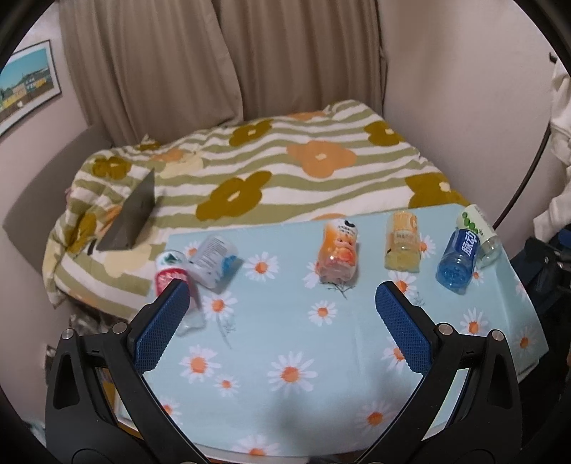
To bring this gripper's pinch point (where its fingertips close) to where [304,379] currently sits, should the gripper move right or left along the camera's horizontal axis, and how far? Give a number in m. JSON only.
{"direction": "right", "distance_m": 0.026}

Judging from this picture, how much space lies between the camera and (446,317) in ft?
0.785

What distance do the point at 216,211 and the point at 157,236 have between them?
0.250 meters

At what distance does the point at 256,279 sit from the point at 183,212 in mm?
565

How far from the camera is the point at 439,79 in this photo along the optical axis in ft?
2.142

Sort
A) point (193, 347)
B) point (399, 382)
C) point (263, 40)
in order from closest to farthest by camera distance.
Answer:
1. point (399, 382)
2. point (193, 347)
3. point (263, 40)

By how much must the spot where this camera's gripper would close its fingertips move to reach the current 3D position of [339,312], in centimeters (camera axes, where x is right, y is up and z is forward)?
(7.9, -9.9, 15.4)

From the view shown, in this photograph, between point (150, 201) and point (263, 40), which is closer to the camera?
point (150, 201)

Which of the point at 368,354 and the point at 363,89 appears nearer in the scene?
the point at 368,354

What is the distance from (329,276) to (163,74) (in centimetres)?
153.2

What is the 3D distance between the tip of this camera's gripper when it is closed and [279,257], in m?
0.237

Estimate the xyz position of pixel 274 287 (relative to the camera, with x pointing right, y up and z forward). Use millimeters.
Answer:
(-14, -106, 329)

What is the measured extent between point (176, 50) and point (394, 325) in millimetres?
1557

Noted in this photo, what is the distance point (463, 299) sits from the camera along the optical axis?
0.815 ft

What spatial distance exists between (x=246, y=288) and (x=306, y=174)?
1.869ft

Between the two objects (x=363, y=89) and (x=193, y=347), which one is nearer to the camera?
(x=193, y=347)

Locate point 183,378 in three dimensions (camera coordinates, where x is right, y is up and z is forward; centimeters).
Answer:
(-14.5, -23.0, 23.0)

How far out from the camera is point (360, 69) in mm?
1158

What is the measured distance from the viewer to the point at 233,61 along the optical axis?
1067 mm

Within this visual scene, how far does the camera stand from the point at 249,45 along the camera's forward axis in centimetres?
104.3

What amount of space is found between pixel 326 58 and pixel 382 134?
0.723 meters

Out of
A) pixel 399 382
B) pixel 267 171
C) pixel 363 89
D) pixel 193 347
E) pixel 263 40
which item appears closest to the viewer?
pixel 399 382

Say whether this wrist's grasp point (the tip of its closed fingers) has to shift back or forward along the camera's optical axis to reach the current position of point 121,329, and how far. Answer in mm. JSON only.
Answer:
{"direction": "back", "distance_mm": 71}

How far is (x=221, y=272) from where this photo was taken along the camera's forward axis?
0.322 m

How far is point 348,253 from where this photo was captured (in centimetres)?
28.9

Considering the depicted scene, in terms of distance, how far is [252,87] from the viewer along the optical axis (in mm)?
1253

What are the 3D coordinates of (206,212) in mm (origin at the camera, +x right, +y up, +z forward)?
(-278, 24, 760)
